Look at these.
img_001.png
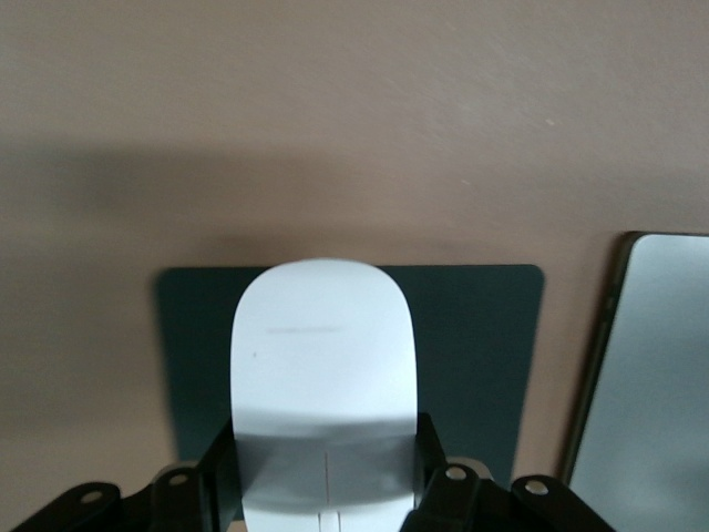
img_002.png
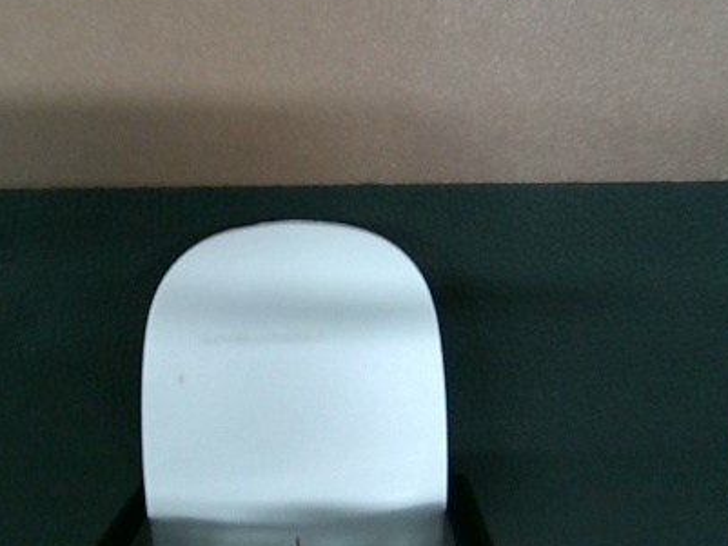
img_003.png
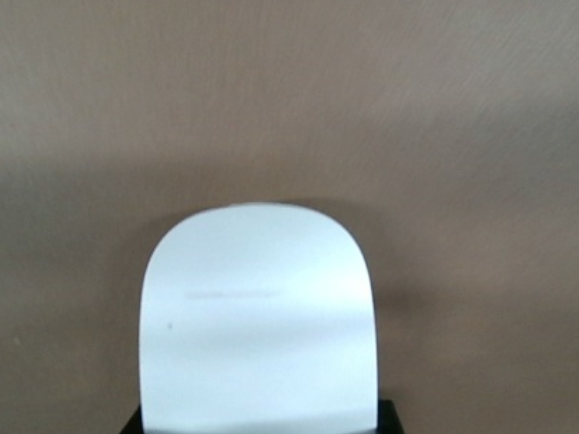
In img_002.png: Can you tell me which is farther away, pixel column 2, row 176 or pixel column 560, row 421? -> pixel column 560, row 421
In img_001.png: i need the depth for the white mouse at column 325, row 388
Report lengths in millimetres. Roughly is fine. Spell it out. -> one hundred thirty-eight millimetres
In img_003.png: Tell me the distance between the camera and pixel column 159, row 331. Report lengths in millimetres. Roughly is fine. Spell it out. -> one hundred thirty-eight millimetres
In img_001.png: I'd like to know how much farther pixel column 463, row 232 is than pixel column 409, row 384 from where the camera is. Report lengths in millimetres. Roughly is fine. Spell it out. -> eighty-two millimetres
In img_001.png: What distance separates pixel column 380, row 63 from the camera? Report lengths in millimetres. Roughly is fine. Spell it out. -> one hundred ninety-one millimetres
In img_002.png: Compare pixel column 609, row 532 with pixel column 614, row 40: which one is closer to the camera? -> pixel column 614, row 40
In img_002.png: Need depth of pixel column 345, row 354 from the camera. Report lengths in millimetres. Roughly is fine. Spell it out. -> one hundred thirty-eight millimetres
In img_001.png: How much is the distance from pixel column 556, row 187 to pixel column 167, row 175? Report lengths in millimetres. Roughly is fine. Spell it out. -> one hundred ninety-one millimetres
